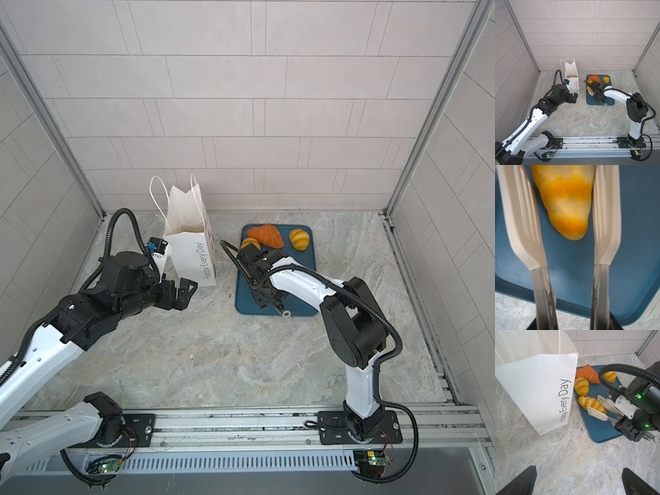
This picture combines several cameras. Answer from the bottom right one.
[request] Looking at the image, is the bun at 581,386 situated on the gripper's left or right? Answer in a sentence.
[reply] To line up with the bun at 581,386, the gripper must shift right.
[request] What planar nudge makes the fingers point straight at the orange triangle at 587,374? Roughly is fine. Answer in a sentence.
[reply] Before approaching the orange triangle at 587,374, the arm must first move 0.04 m right and 0.05 m up.
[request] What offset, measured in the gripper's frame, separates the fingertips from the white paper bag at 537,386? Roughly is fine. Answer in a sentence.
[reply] Relative to the jaws and in their own frame, the white paper bag at 537,386 is 0.07 m left, 0.06 m up and 0.10 m forward.
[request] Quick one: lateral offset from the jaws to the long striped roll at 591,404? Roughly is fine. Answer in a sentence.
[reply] The left-right offset of the long striped roll at 591,404 with respect to the end effector is 0.05 m right.
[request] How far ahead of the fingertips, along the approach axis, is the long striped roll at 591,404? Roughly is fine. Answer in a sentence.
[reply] The forward offset of the long striped roll at 591,404 from the gripper's fingertips along the gripper's pointing direction is 0.29 m.
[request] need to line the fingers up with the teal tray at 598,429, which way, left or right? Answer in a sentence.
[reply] To reach the teal tray at 598,429, the hand has to go right.
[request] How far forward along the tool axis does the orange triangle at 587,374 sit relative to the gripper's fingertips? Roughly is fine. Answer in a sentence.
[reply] The orange triangle at 587,374 lies ahead of the gripper tips, along the gripper axis, by 0.42 m.
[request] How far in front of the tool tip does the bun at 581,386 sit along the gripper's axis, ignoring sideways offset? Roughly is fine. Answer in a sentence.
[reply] Measured along the approach axis, the fingertips are short of the bun at 581,386 by 0.37 m.
